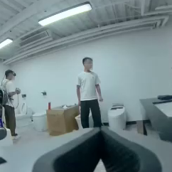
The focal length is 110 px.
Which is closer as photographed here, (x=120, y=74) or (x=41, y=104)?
(x=120, y=74)

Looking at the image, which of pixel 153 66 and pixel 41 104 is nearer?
pixel 153 66

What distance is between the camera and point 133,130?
2.173 meters

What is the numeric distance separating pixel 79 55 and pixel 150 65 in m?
2.025

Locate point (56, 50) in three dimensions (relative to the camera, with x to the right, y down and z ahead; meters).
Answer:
(-0.980, -1.146, 3.347)

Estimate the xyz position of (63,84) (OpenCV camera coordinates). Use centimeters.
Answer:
(-67.8, -4.8, 325.2)

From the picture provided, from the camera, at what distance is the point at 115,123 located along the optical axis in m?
2.145

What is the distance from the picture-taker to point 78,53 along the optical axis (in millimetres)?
3092

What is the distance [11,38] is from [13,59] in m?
1.415

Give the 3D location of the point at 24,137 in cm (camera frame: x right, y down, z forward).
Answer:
(-159.3, 133.4, 252.9)

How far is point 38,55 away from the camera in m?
3.633

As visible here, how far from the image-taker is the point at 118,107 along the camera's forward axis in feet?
8.408

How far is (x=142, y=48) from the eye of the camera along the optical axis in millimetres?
2422

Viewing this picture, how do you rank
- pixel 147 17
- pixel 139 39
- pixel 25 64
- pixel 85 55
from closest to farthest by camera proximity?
pixel 147 17
pixel 139 39
pixel 85 55
pixel 25 64

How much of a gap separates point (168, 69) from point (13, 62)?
18.193 feet

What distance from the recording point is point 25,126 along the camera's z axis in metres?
3.271

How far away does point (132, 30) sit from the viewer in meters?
2.407

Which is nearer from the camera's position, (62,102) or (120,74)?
(120,74)

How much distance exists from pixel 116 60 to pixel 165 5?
1793 millimetres

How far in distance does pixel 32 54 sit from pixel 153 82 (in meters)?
4.048

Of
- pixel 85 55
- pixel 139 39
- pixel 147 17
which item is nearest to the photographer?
pixel 147 17

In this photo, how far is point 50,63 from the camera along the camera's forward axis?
345.3 cm

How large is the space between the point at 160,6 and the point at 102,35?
167.6 centimetres
